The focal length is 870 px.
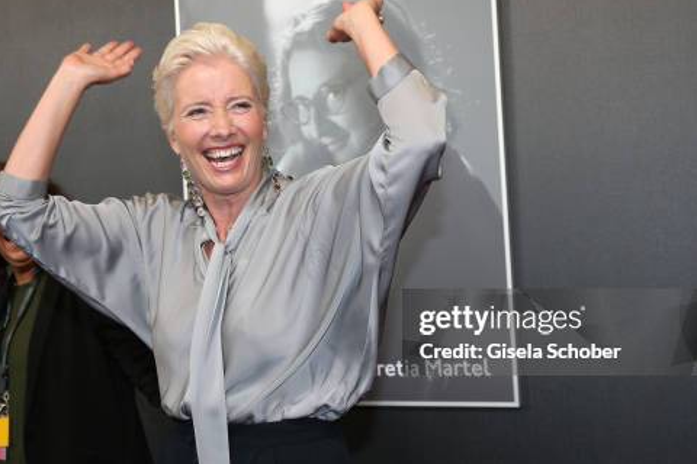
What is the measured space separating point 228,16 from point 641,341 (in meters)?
1.59

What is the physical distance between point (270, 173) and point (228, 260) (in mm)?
218

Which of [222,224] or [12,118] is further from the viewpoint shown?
[12,118]

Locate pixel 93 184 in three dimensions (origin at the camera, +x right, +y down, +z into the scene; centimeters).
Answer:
(-88, -16, 299)

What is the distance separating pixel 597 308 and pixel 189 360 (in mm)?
1369

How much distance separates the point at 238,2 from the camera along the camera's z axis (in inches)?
109

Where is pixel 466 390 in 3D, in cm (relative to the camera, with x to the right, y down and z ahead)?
(35, 47, 257)

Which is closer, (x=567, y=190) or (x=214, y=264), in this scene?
(x=214, y=264)

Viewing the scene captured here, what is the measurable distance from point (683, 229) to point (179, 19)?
1675 millimetres

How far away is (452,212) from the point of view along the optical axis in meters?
2.56

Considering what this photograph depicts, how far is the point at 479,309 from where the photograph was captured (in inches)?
100

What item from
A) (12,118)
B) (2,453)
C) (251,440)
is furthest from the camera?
(12,118)

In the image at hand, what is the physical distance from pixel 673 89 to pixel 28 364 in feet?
6.27

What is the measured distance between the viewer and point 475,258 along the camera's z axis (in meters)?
2.54

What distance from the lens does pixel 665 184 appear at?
2.45 metres

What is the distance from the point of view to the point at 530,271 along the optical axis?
256 cm

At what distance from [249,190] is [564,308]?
123 centimetres

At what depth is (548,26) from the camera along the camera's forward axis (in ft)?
8.39

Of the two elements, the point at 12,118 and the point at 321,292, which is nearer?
the point at 321,292

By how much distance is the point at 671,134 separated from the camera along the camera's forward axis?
8.03 ft

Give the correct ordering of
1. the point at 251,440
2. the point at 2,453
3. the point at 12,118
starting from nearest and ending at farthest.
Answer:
the point at 251,440
the point at 2,453
the point at 12,118

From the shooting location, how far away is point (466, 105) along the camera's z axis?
2.55 meters

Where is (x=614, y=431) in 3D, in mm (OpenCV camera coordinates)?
(755, 566, 2492)
